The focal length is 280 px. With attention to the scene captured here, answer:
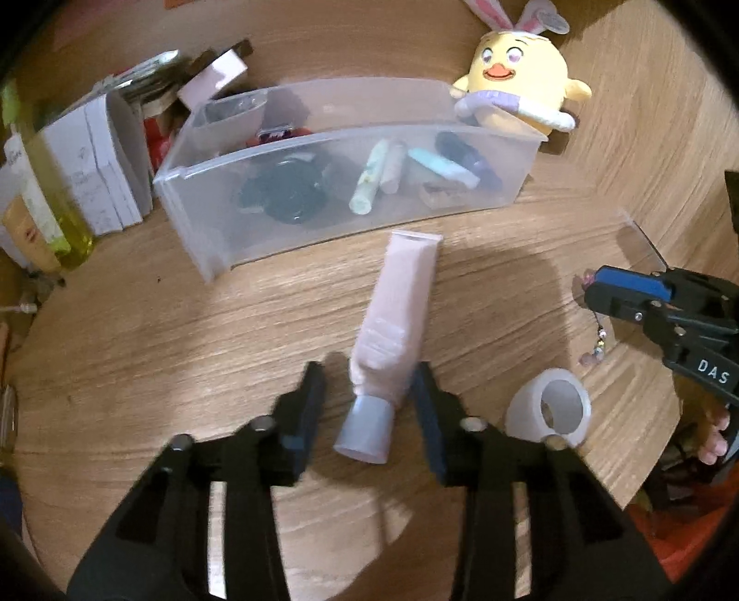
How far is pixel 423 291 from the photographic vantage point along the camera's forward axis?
5.79 inches

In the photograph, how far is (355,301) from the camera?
15.5 centimetres

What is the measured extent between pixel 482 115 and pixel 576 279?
6.73 inches

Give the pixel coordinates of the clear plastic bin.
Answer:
[231, 241]

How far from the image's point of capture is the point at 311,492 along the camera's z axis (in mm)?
97

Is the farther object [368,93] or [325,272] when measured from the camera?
[368,93]

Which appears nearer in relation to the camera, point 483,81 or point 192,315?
point 192,315

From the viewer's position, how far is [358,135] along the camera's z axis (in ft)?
0.404

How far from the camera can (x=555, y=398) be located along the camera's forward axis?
11.1cm

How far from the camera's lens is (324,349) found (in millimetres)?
137

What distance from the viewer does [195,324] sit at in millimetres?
141

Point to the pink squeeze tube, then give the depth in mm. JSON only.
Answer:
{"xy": [397, 319], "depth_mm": 134}

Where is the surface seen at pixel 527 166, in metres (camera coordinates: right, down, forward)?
(0.129, -0.106, 0.184)

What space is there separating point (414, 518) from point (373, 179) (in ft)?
0.565

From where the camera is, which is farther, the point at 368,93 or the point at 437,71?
the point at 437,71

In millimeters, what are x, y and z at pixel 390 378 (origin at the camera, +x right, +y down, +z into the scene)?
(9, 33, 115)

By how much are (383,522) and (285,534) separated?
4.2cm

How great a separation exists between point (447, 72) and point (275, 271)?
41.0 cm

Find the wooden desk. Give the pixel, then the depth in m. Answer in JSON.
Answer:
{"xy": [185, 333], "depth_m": 0.137}

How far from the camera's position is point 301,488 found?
9.8 centimetres
